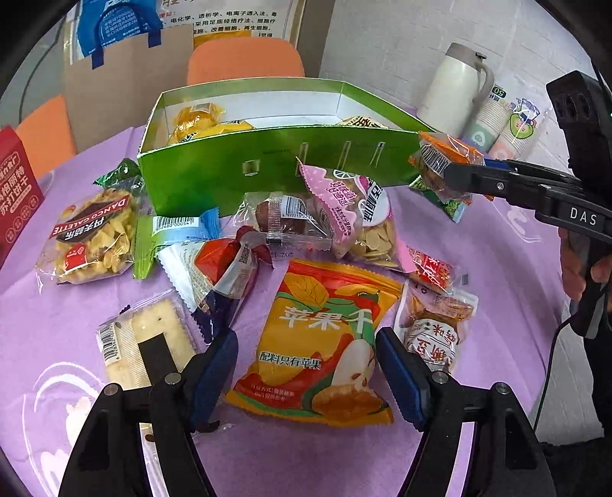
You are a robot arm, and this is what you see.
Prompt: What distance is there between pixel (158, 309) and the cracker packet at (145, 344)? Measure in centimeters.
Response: 2.3

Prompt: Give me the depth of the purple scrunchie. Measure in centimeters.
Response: No purple scrunchie in this image.

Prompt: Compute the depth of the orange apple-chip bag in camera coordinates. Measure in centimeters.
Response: 10.1

